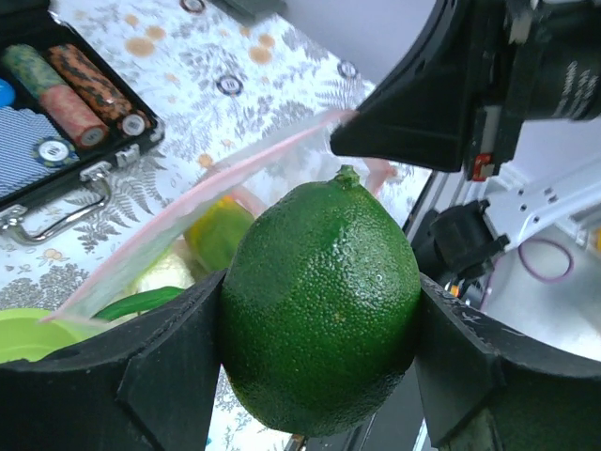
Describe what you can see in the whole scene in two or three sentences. A shiny, bumpy green fruit is held between black gripper fingers in front of a table with a patterned cloth. Behind it is a clear bag with a yellow-green item and other produce inside, with part of a bright green object at the left edge. A black case holding poker chips and cards sits at the upper left, and part of a black and white robot arm is on the right.
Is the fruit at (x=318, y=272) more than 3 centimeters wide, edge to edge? Yes
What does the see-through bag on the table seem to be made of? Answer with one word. Plastic
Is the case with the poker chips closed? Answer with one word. No
